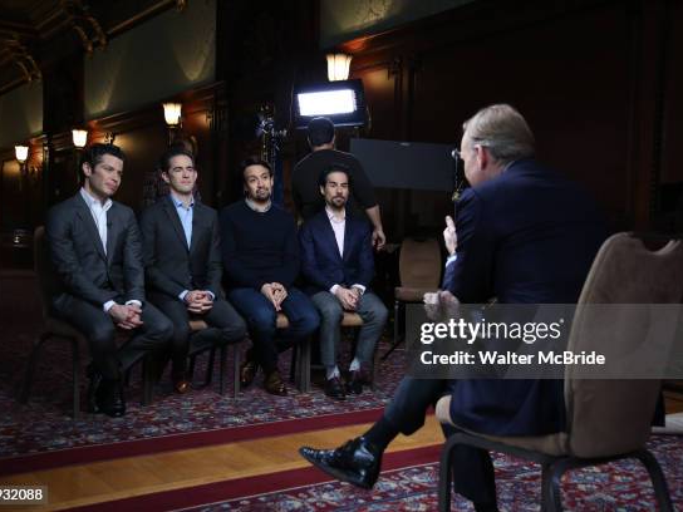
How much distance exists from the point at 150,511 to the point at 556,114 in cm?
440

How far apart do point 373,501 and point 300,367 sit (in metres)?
1.72

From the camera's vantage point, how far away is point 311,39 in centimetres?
783

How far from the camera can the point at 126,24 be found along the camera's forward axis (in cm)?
1168

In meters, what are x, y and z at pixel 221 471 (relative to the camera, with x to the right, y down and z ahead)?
(-0.44, 0.79, 2.61)

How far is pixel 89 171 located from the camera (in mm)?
3489

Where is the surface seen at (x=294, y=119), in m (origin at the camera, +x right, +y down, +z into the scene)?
(-0.53, -1.54, 8.06)

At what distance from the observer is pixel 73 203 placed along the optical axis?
3.44 metres

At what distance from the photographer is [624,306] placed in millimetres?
1451

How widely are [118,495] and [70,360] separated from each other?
2719 millimetres

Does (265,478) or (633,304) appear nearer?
(633,304)

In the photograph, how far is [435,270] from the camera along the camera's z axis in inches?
214

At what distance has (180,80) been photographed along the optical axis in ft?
34.7

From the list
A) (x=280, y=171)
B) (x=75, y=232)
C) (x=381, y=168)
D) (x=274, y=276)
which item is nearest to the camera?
(x=75, y=232)

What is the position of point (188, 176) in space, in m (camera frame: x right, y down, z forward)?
(-0.83, -0.43, 3.87)

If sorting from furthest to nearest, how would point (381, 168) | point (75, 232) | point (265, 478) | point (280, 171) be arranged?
point (280, 171) > point (381, 168) > point (75, 232) > point (265, 478)

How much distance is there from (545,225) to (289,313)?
7.90ft

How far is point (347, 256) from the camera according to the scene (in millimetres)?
4192

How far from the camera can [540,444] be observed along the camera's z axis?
1.54 meters

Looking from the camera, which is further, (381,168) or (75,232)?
(381,168)

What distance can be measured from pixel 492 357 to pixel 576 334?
0.25 m

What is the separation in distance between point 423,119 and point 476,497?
5150 mm
